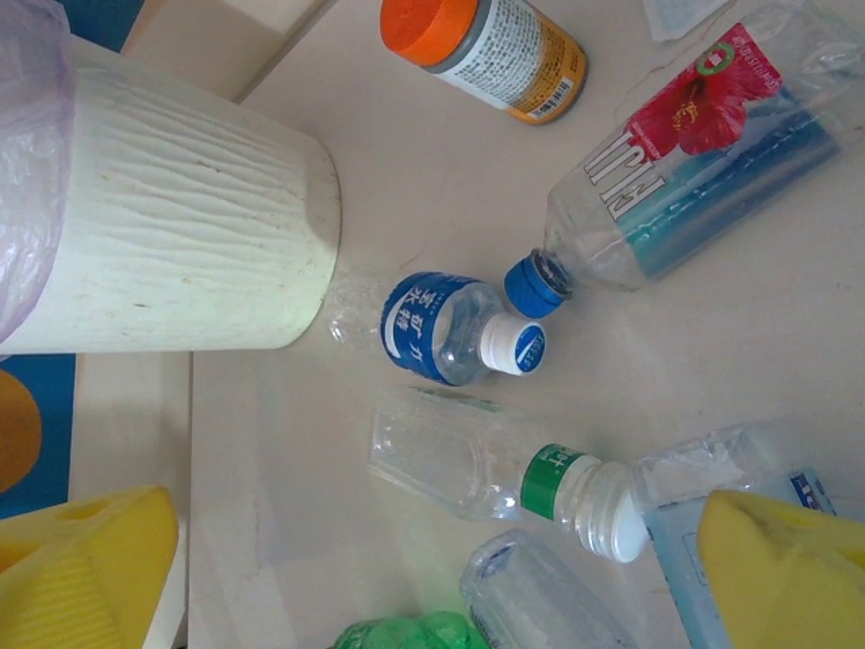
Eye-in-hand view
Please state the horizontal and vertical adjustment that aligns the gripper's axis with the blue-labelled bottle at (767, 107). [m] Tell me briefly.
Shift 0.115 metres to the right and 0.057 metres up.
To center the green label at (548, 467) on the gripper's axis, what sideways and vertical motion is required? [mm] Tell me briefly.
You'd move 52 millimetres to the right and 97 millimetres down.
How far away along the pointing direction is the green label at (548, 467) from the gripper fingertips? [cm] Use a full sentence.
In the pointing direction, the distance still to close between the jaws and the green label at (548, 467) is 12.1 centimetres.
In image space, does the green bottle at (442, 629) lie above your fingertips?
No.
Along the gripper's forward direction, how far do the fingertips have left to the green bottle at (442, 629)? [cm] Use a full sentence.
Measured along the approach axis, the fingertips are short of the green bottle at (442, 629) by 12.0 centimetres.
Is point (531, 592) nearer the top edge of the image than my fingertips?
No.
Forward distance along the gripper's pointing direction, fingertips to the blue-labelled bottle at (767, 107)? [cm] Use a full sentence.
The axial distance from the jaws to the blue-labelled bottle at (767, 107) is 13.0 centimetres.
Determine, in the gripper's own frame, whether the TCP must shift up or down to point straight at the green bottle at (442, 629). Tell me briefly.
Go down.
